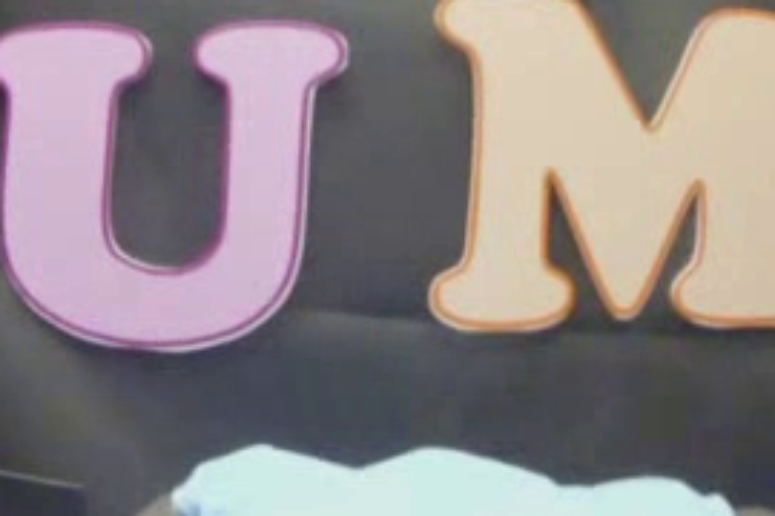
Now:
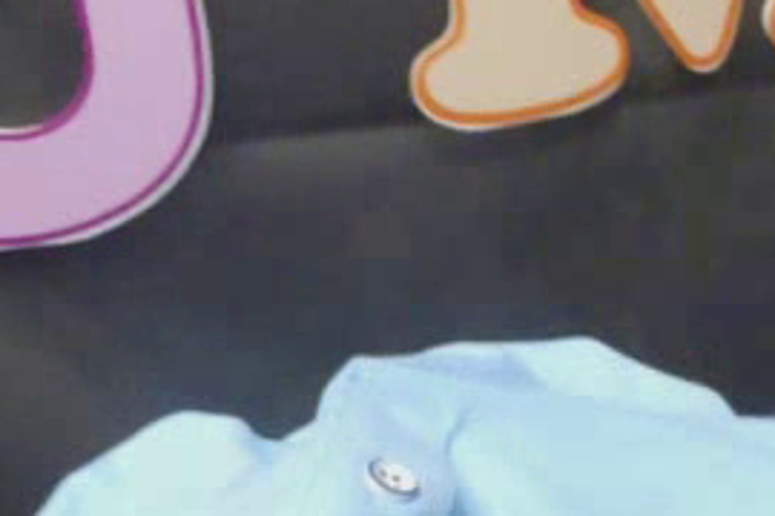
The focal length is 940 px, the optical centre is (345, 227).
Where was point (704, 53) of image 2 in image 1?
[625, 306]
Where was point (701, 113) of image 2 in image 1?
[620, 345]
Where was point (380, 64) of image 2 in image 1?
[411, 276]
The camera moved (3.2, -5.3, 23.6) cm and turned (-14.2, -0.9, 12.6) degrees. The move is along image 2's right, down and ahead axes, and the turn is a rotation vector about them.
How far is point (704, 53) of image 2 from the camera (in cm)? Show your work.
Same point in image 1: (625, 306)
Lens distortion: too large to triangulate
Depth ≈ 46.1 cm
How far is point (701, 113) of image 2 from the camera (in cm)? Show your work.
Same point in image 1: (620, 345)
Lens distortion: too large to triangulate
Depth ≈ 47.0 cm
